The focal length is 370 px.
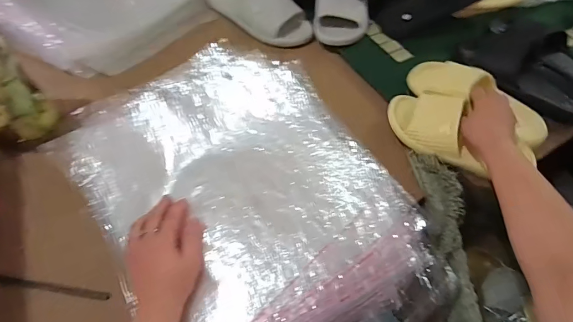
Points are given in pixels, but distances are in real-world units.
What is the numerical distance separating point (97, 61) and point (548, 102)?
0.80m

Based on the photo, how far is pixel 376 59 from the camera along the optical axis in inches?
28.77

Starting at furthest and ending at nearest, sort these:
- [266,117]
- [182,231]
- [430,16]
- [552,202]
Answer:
1. [430,16]
2. [266,117]
3. [182,231]
4. [552,202]

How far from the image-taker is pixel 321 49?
75.2 centimetres

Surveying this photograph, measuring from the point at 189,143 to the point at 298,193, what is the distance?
7.45 inches

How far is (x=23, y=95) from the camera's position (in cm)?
59.1

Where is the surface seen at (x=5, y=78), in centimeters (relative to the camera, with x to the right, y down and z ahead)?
(-36.9, -10.7, 55.1)

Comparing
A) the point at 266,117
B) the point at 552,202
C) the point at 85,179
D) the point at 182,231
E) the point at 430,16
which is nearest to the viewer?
the point at 552,202

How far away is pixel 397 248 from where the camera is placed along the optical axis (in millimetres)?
466

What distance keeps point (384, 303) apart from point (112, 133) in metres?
0.46

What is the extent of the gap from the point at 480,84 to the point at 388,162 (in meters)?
0.19

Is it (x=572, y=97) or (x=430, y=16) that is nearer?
(x=572, y=97)

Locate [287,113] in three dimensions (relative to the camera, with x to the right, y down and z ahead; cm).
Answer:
(0.6, -7.4, 60.2)

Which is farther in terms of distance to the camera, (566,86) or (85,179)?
(566,86)

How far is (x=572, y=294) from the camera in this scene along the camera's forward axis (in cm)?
31.7

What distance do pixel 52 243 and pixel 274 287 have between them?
0.979 ft

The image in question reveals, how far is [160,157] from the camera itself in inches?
22.50

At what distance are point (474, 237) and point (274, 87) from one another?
65.6 cm

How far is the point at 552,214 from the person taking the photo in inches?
14.63

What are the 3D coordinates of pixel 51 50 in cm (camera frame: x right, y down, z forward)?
(-39.2, -18.5, 69.4)

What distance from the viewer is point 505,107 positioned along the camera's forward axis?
0.54m

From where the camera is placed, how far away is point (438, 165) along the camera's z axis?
55.8 centimetres
